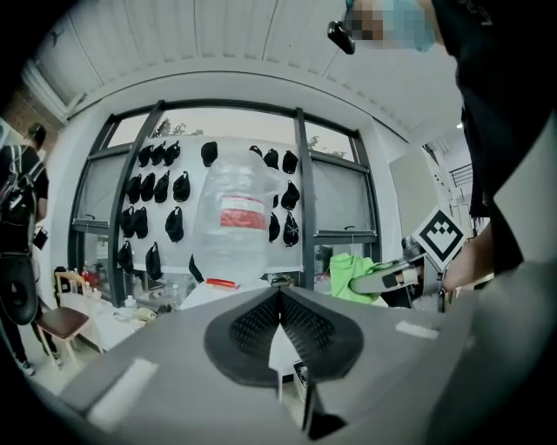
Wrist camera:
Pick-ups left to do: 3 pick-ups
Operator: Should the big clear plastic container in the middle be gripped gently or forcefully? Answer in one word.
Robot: Gently
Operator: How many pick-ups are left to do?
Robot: There are 3 pick-ups left to do.
Operator: The bottle at 233,218 — depth?
Robot: 37.9 cm
Operator: 60 cm: is point 342,159 farther than that from the camera?
Robot: yep
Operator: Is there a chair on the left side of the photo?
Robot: Yes, there is a wooden chair with a brown seat on the left.
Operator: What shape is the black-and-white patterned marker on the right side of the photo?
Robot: It is a square, tilted so that it looks like a diamond.
